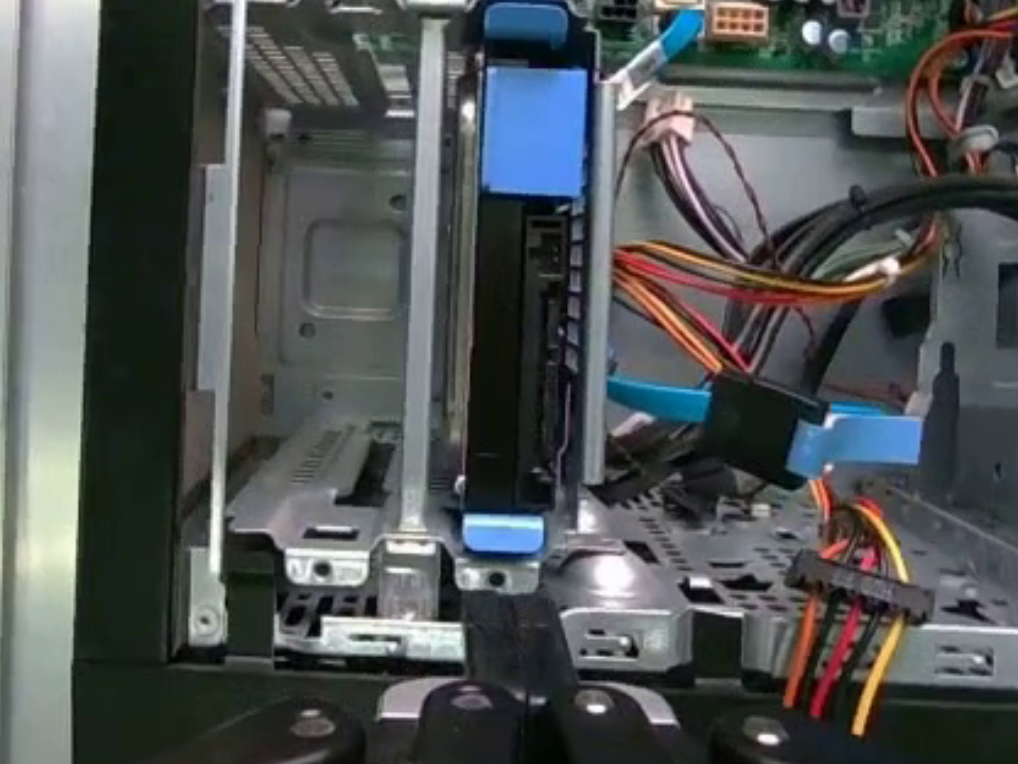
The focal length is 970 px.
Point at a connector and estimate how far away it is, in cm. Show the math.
Position in the image: (813, 574)
Opposite edges: (792, 565), (931, 612)
Apparent size = √((931 − 792)² + (612 − 565)²) = 147 px
Physical size ≈ 2.5 cm
Distance = focal length × physical size / apparent size = 970 × 2.5 / 147 = 16.5 cm
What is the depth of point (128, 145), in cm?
18.6
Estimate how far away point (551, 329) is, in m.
0.206
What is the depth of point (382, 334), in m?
0.357
